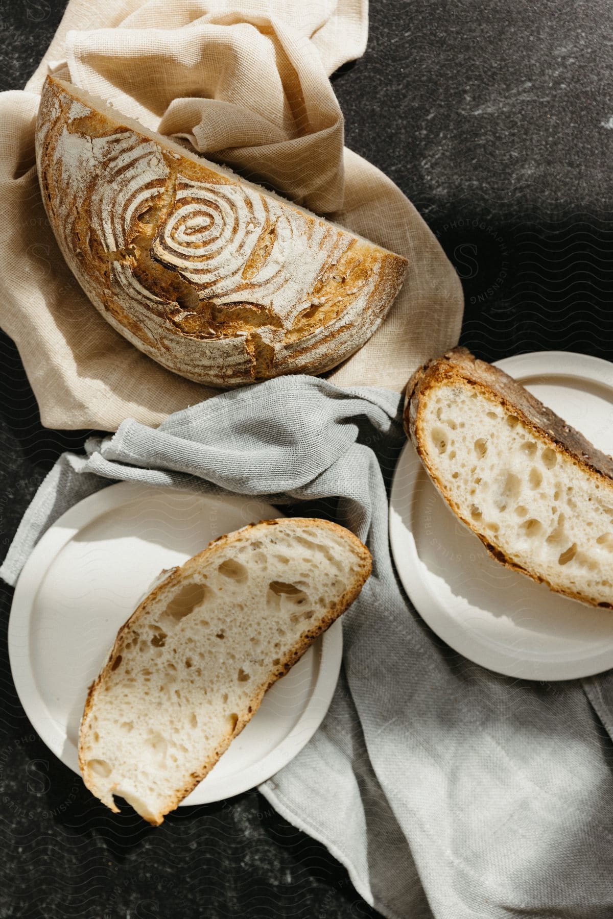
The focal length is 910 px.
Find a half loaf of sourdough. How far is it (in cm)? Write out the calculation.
Pixel: (201, 252)
Edges: (36, 151), (358, 346)
Apparent size = √((358 − 36)² + (346 − 151)²) = 376 px
True size ≈ 18.8 cm
Depth = focal length × true size ÷ apparent size = 910 × 18.8 ÷ 376 = 45.5 cm
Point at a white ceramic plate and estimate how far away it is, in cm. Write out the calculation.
Pixel: (104, 598)
Edges: (39, 546), (306, 742)
Apparent size = √((306 − 39)² + (742 − 546)²) = 331 px
True size ≈ 18.9 cm
Depth = focal length × true size ÷ apparent size = 910 × 18.9 ÷ 331 = 52.0 cm
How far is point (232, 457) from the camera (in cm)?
49.0
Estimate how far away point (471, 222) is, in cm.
53.6
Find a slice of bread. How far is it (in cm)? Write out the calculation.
Pixel: (211, 655)
Edges: (93, 790), (330, 523)
Apparent size = √((330 − 93)² + (790 − 523)²) = 357 px
True size ≈ 19.6 cm
Depth = focal length × true size ÷ apparent size = 910 × 19.6 ÷ 357 = 50.0 cm
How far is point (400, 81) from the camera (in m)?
0.543
